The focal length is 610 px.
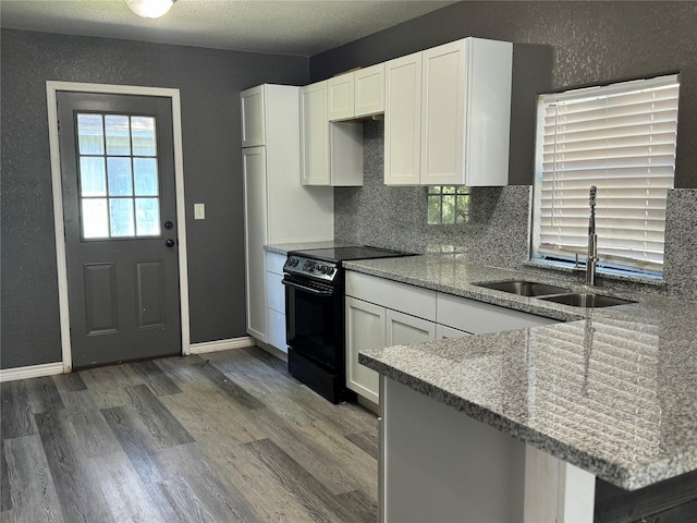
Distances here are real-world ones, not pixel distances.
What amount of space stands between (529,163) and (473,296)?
91 cm

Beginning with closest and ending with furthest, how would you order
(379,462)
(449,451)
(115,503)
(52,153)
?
(449,451) < (379,462) < (115,503) < (52,153)

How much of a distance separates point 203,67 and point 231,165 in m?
0.79

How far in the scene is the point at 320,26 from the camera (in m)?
4.12

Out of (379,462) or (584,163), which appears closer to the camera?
(379,462)

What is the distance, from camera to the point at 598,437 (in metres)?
1.05

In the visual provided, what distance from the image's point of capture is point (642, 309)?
7.54 ft

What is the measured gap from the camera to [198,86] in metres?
4.75

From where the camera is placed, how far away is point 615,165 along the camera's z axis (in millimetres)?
2756

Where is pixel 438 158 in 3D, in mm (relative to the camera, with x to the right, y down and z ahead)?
(491, -563, 3309)

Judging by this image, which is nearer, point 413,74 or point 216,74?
point 413,74

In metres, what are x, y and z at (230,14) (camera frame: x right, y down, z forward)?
(-0.74, -1.55, 3.79)

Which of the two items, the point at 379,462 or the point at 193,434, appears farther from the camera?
the point at 193,434

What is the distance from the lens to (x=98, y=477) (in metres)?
2.84

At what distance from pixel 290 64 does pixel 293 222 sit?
4.53 ft

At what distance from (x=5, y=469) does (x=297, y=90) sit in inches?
125

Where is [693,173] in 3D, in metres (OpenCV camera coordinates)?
(1.37, -0.35, 2.41)

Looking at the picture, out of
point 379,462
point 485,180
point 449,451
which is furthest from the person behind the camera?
point 485,180

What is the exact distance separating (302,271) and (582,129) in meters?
1.93

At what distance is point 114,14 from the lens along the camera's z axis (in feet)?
12.3

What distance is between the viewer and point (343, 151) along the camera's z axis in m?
4.41

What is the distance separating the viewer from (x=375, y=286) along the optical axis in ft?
11.3

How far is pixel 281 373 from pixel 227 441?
1.18 m
